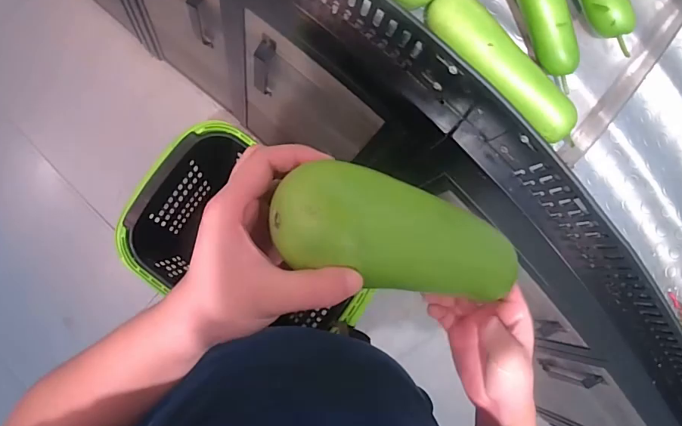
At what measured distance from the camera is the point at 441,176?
69.1 centimetres

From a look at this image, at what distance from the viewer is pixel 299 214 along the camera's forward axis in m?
0.24

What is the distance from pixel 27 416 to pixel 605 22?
0.70 meters

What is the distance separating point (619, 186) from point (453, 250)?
1.368ft

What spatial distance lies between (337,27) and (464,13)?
194 millimetres

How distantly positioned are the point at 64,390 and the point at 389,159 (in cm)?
68.2

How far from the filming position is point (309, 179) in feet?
0.83

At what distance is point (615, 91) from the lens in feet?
1.68

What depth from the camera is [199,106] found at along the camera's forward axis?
4.917ft

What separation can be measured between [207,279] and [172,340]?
4.9cm

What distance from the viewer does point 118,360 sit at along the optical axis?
26.5 centimetres

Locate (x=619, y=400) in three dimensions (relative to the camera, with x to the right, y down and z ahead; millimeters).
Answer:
(618, 386, 810)

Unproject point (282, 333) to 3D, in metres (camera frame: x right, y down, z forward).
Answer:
(-0.061, 0.127, 0.475)

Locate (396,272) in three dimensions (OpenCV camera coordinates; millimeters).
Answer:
(33, 34, 269)

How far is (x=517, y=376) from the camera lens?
34.7 cm

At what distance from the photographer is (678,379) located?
60.1 cm

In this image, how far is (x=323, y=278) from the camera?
244 mm
